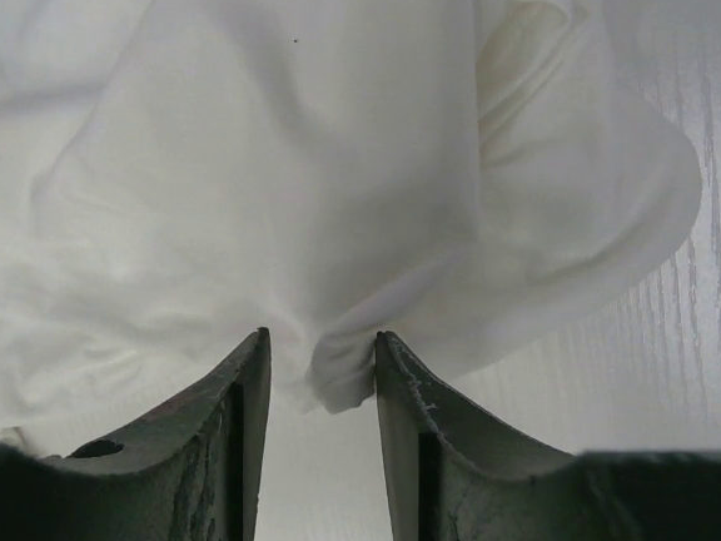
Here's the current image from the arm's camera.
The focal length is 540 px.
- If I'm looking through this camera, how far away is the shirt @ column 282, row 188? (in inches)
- 6 inches
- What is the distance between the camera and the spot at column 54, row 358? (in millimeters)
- 245 millimeters
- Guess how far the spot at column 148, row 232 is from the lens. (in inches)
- 8 inches
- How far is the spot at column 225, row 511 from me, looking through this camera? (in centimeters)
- 8 centimeters
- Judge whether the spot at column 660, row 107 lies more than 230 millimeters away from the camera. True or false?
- False
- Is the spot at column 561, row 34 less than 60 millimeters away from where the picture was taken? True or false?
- False
